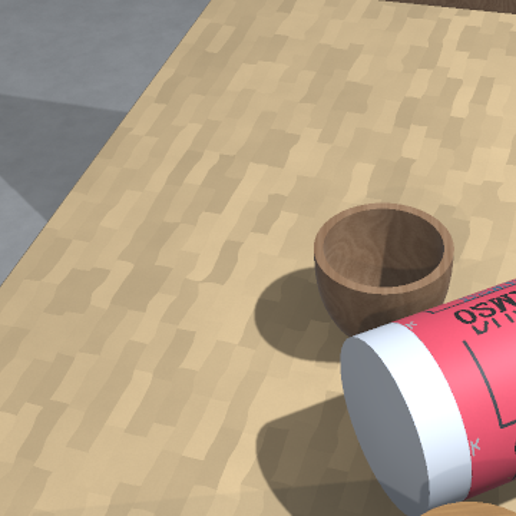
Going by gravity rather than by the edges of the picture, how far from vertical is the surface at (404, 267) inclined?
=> 19°
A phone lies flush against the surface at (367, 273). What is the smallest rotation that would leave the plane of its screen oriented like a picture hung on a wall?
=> 24°
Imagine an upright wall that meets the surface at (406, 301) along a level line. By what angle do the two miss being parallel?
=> 1°
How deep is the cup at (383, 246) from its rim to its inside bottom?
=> 4 cm
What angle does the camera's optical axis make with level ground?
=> 41°
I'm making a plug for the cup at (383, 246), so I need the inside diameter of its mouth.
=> 5 cm
